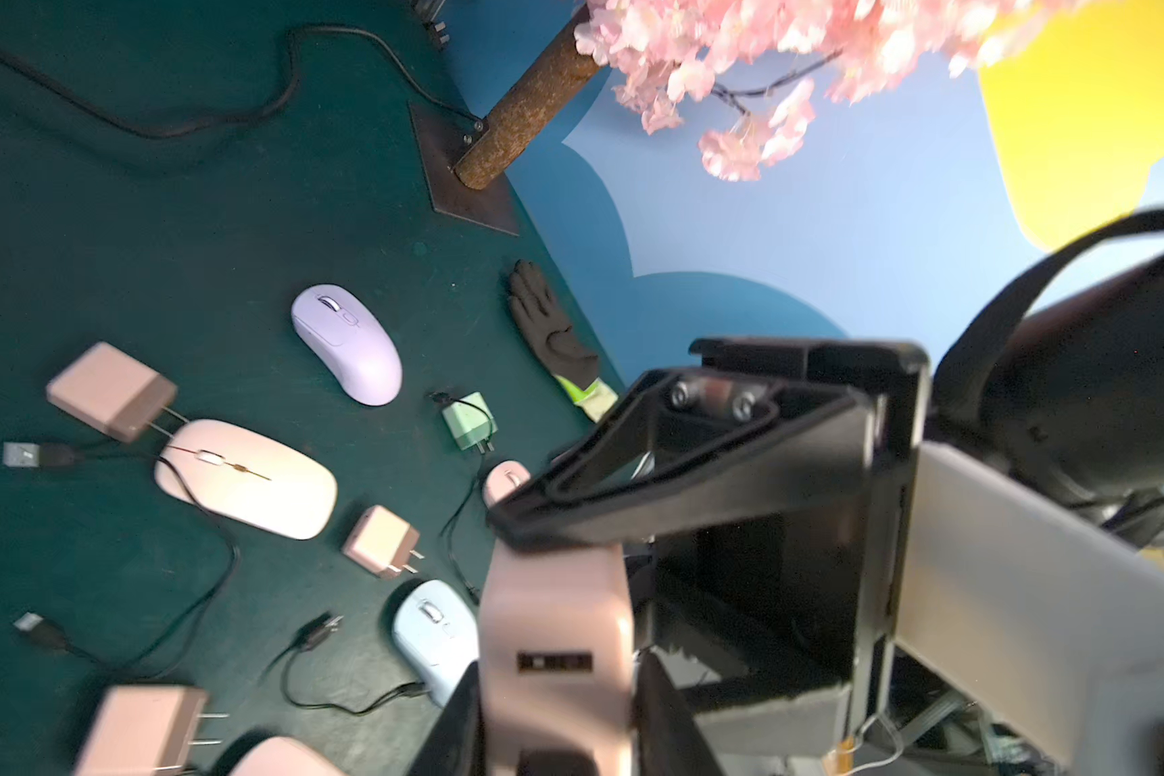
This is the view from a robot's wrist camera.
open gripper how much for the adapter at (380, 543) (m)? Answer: The adapter at (380, 543) is approximately 0.049 m in width.
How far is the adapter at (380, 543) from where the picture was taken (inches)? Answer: The adapter at (380, 543) has a depth from the camera of 14.4 in.
